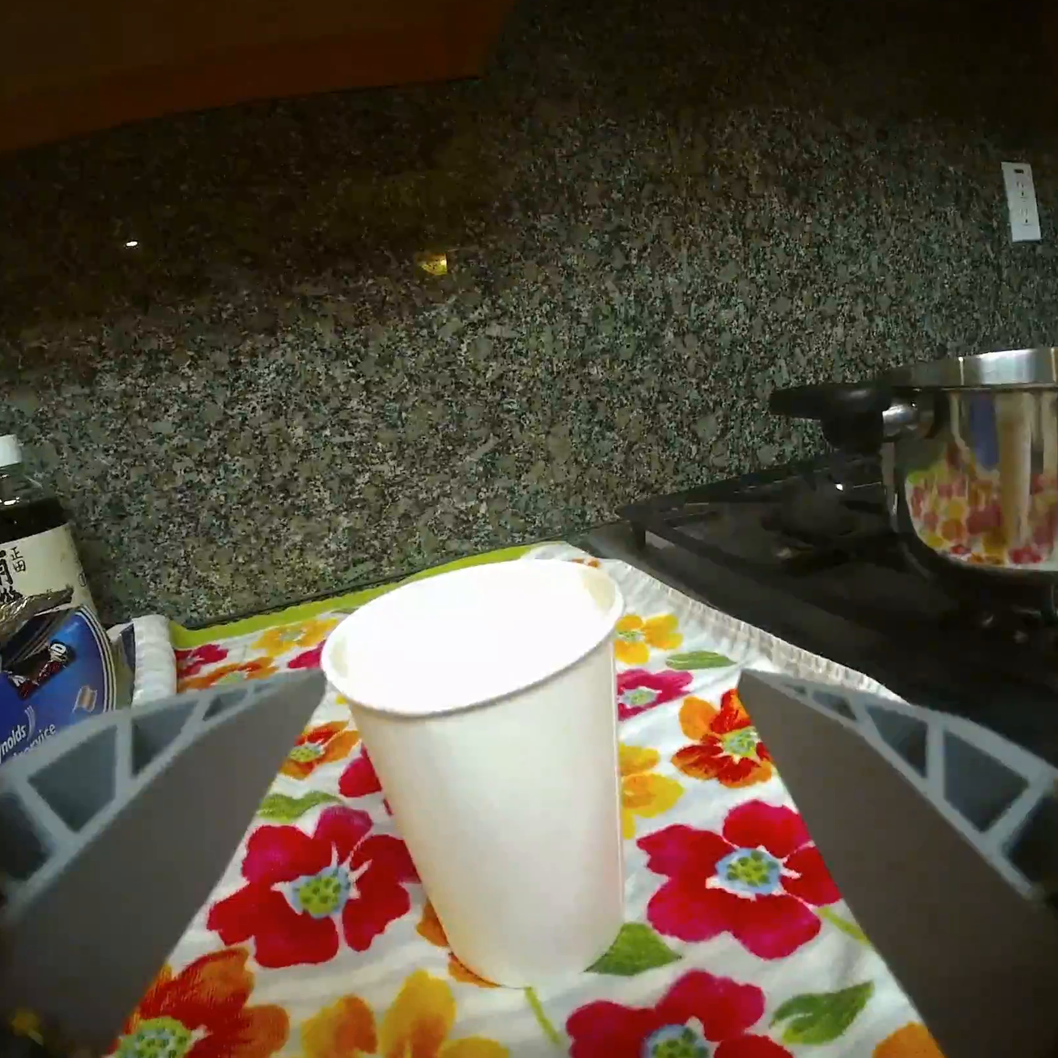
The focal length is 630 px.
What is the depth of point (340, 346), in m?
0.572
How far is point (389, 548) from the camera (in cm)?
61.6
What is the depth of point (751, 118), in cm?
64.7
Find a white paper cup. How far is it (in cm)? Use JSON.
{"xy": [491, 770], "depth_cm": 14.4}
